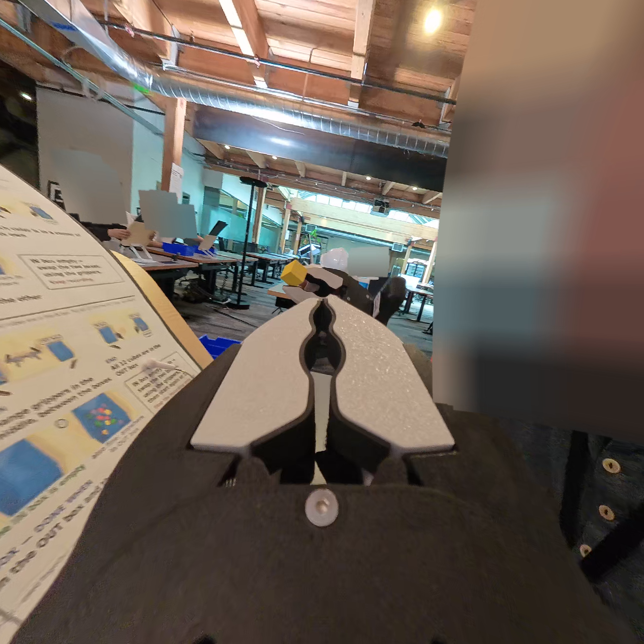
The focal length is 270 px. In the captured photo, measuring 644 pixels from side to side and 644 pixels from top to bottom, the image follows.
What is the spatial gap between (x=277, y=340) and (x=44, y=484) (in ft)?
0.597

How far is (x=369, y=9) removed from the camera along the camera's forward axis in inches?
86.94

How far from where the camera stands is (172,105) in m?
3.740

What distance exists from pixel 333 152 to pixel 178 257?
2744 mm

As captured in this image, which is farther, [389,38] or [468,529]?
[389,38]

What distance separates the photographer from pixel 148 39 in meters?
3.274

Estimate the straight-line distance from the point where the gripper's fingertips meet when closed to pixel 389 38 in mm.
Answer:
4135

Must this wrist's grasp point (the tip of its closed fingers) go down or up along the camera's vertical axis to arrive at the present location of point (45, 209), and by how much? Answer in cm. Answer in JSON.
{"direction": "up", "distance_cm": 10.5}

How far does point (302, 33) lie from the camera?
3095mm

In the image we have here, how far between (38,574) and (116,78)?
670.2 centimetres

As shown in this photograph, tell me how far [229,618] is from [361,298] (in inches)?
16.62

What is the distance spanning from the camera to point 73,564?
0.045 meters

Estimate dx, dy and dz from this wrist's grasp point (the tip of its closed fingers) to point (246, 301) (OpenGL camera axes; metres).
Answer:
(-1.393, 0.377, -4.853)

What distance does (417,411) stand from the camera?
0.234 feet

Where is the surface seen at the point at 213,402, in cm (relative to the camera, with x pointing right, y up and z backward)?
(-2.9, -2.2, -7.3)

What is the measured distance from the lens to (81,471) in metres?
0.177

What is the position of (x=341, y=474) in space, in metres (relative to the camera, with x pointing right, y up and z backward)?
(0.031, -0.236, -0.419)

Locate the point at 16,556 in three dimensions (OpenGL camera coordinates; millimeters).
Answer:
(-152, -117, -134)

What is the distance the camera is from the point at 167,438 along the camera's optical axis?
64 millimetres

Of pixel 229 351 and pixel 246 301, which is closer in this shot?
pixel 229 351

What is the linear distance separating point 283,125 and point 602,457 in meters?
4.884

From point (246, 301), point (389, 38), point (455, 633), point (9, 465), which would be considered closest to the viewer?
point (455, 633)

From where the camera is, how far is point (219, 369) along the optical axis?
84 millimetres

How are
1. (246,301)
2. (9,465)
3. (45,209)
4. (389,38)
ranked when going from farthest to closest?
(246,301) → (389,38) → (45,209) → (9,465)

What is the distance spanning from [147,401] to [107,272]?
0.490ft

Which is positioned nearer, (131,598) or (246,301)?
(131,598)

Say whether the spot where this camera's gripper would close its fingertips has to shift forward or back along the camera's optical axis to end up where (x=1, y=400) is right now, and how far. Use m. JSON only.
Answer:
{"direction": "forward", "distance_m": 0.019}
